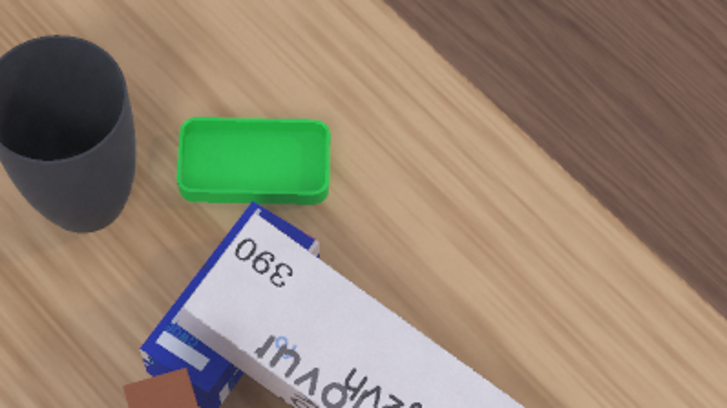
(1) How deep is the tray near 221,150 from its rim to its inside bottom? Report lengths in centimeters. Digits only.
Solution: 0.8
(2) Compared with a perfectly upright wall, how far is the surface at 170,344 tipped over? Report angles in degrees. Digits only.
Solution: 90
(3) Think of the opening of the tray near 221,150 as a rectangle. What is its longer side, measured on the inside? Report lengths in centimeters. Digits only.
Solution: 6.4
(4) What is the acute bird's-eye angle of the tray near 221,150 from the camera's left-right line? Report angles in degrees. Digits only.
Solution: 1
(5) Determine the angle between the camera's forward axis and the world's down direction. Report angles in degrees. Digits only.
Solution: 27
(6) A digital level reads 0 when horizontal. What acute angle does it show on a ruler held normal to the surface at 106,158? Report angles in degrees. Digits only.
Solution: 1
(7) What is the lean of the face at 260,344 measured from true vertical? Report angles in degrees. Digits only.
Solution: 78
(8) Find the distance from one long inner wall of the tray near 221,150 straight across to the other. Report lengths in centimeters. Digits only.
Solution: 3.4
